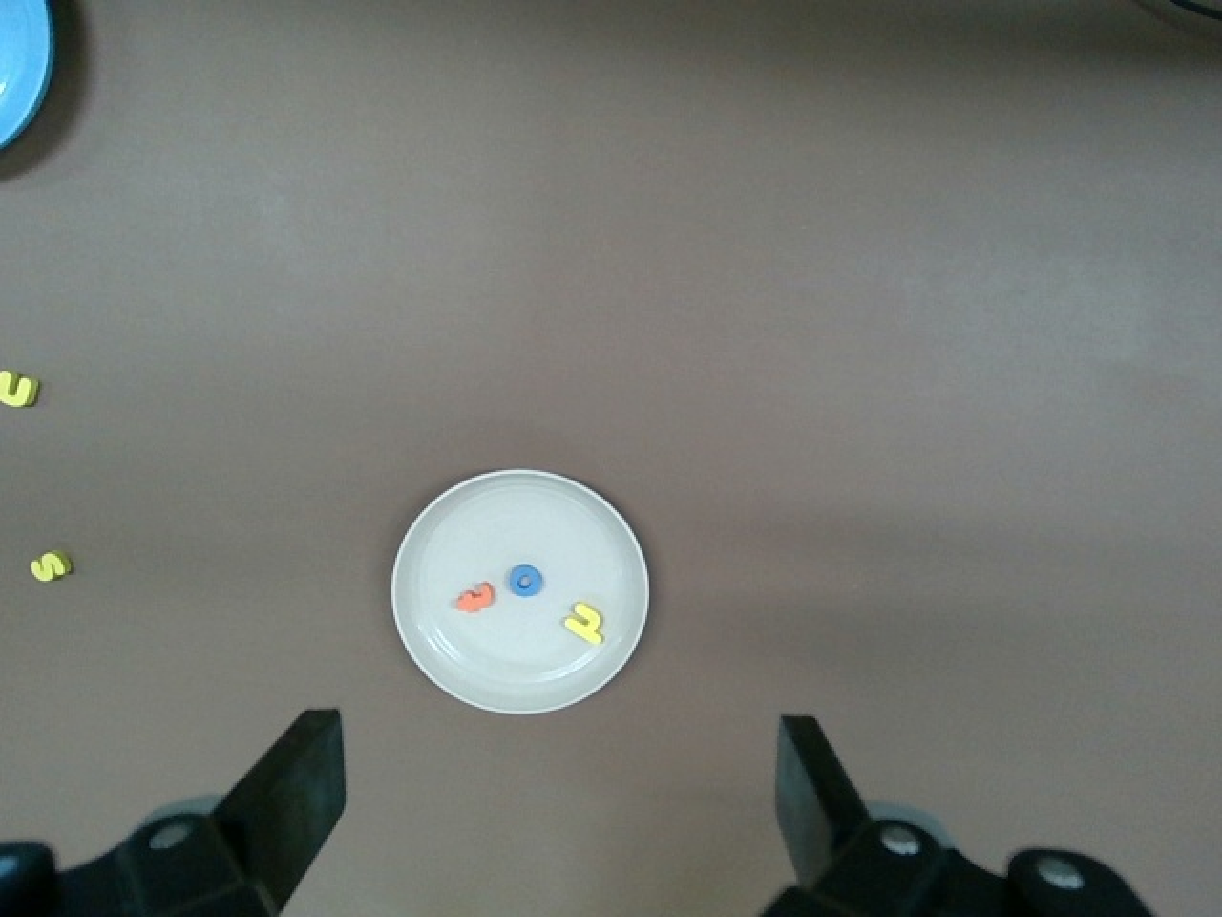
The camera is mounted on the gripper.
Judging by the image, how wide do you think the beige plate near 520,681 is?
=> About 199 millimeters.
